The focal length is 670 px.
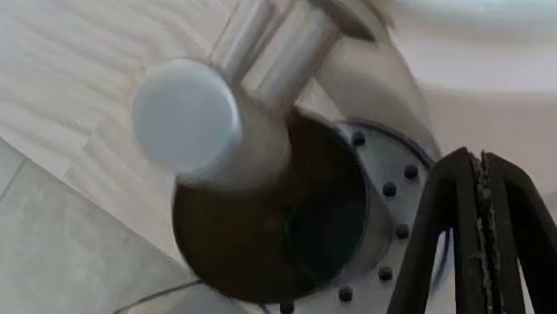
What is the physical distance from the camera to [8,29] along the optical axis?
50.8 cm

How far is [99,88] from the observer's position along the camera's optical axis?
47.7 cm

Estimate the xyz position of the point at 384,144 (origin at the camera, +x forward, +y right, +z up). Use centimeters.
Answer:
(35.5, 5.7, 0.7)

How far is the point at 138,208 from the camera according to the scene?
449mm

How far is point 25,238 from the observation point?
139.0 centimetres

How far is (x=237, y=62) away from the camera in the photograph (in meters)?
0.17

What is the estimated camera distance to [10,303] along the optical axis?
1379 mm

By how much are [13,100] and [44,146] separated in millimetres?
42

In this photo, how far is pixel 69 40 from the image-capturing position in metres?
0.49

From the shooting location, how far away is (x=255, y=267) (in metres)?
0.26

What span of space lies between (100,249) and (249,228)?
1131mm

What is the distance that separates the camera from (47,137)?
483 millimetres

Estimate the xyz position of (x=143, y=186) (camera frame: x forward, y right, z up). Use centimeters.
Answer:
(45.2, -8.4, -2.0)

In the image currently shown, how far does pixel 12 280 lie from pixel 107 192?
3.375 ft

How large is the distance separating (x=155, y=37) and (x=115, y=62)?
0.03 meters

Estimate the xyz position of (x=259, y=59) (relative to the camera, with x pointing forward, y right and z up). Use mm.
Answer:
(168, -4, 24)
